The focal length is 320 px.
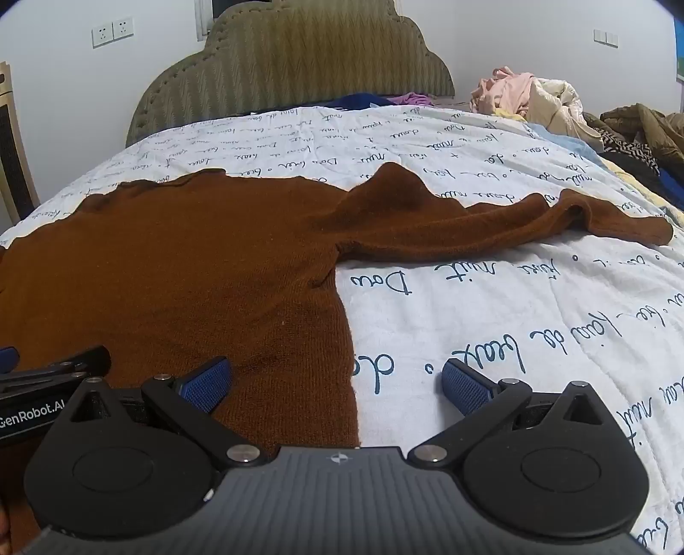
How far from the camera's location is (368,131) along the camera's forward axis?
1.752 feet

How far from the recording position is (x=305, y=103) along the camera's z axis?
1.381 m

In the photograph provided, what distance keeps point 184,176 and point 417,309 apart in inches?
14.27

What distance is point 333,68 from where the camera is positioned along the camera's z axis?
4.509 ft

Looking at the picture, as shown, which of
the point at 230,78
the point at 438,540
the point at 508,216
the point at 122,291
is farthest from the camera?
the point at 230,78

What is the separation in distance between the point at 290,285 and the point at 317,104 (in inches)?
58.12

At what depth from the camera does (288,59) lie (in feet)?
3.933

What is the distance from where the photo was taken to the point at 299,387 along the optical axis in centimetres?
13.2

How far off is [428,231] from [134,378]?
0.214 m

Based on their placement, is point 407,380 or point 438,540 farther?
point 407,380

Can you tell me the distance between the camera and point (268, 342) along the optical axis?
0.508 ft

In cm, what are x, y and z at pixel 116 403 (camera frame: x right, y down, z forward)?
(-5.7, 3.0, 6.2)

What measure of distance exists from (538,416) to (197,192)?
14.77 inches

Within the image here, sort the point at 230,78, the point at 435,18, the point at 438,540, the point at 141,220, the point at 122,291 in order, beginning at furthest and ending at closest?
the point at 435,18
the point at 230,78
the point at 141,220
the point at 122,291
the point at 438,540

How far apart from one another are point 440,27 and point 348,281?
8.211 ft

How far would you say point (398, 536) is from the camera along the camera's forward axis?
3.7 cm

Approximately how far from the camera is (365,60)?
1.460 m

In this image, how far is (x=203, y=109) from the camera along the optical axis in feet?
3.569

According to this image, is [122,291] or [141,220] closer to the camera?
[122,291]

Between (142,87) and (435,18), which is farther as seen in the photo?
(435,18)

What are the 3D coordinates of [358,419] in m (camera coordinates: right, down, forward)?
(0.008, 0.057, 0.126)

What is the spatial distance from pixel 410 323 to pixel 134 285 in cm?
19.5

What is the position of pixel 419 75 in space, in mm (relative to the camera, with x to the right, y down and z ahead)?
(527, -1410, 1766)
